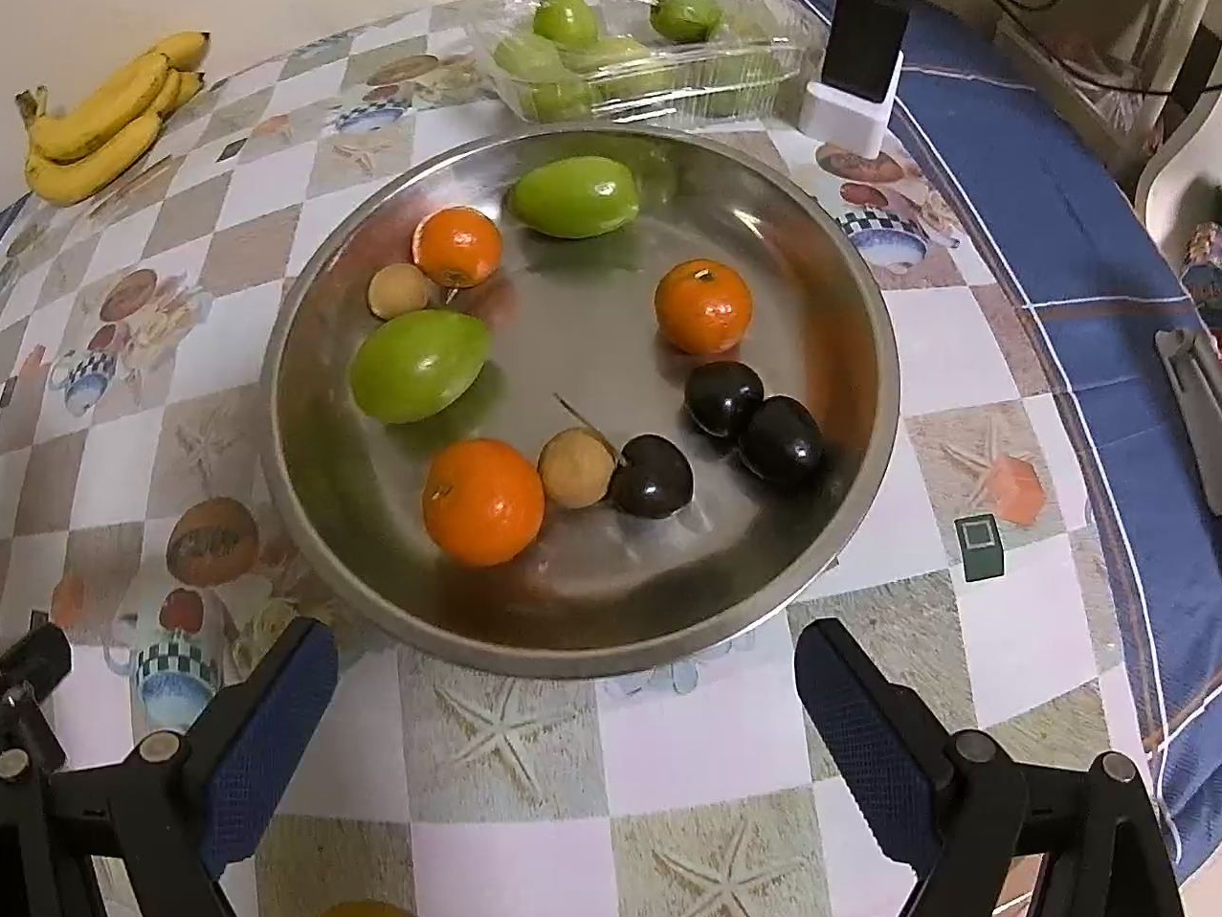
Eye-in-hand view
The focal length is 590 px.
- Answer with the object that is smaller in real life, the green fruit at [419, 364] or the metal bowl at [336, 569].
- the green fruit
- Look at the tan fruit at [577, 467]: is the metal bowl at [336, 569] to its left or its right in the photo?
- left
- Which direction on screen, down or up, brings the metal bowl at [336, 569] to the green fruit at [419, 364]?
- up
- what's the camera-frame offset from the green fruit at [419, 364] to the tan fruit at [577, 467] (left/right, up/down, forward/back)?
- right 55 mm, down 36 mm and back 9 mm
